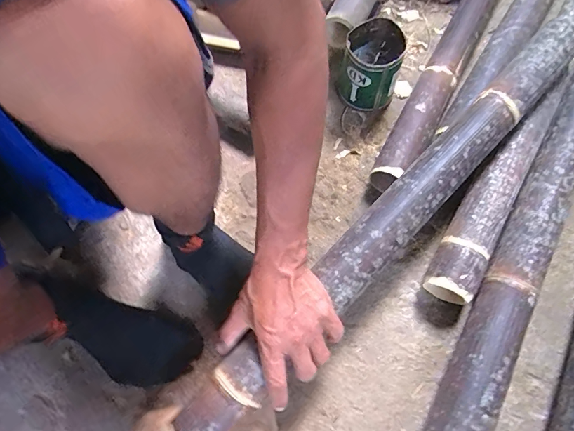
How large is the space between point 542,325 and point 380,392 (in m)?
0.24

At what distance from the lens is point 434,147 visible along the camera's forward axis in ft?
1.75

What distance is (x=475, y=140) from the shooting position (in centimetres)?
53.1

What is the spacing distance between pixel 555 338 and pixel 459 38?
0.55 m

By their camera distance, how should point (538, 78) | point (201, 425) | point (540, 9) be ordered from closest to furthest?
point (201, 425) → point (538, 78) → point (540, 9)

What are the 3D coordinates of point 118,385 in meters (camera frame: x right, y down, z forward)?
(-0.230, 0.232, 0.533)

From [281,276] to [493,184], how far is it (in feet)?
1.17

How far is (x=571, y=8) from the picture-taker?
0.69 meters

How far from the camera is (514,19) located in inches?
28.59

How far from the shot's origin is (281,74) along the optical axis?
345mm

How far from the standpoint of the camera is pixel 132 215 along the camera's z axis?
2.085 ft

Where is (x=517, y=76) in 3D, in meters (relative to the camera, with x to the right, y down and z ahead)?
(0.338, -0.204, 0.573)

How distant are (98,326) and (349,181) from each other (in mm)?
437

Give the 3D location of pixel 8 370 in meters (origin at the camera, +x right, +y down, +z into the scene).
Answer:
(-0.386, 0.215, 0.540)

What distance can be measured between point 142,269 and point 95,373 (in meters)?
0.16

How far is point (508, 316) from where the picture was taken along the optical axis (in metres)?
0.48

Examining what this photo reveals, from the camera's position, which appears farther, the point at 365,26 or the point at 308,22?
the point at 365,26

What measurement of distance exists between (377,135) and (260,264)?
1.261ft

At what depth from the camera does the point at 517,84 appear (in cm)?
56.4

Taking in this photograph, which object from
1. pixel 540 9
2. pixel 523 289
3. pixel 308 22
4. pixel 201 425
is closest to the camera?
pixel 308 22

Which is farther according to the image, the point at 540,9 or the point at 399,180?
the point at 540,9

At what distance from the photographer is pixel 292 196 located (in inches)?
15.78

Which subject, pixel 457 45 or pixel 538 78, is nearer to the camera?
pixel 538 78
